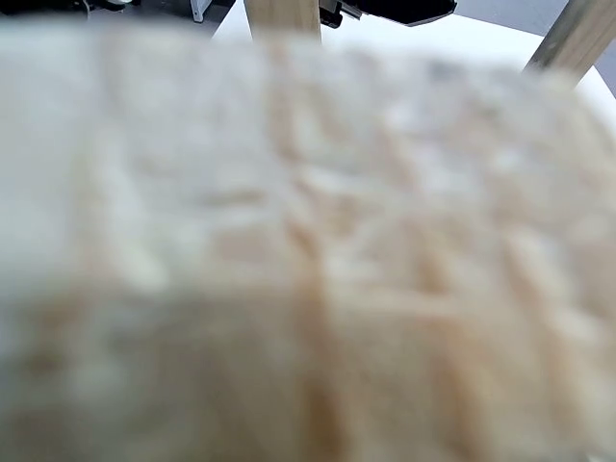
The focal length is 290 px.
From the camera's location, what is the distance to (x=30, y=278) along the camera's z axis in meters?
0.12

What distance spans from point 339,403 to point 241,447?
3.6 centimetres

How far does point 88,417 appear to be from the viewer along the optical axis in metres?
0.10

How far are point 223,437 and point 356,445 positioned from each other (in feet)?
0.15

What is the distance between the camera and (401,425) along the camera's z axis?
0.11 metres

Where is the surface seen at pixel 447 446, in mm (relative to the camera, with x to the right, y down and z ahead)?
(46, 73, 107)

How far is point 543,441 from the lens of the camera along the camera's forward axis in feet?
0.36

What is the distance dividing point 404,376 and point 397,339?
0.01m

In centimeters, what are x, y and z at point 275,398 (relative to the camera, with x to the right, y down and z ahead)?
(-1.6, 5.6, 10.6)

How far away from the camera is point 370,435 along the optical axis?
0.11 m

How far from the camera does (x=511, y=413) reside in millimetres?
113

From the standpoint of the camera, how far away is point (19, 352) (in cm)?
10.7

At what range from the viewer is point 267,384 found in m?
0.11

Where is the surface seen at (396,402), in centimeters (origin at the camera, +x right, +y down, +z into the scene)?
(2.9, 6.0, 11.2)

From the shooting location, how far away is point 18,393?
0.10m

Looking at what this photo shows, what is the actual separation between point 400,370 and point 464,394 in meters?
0.03
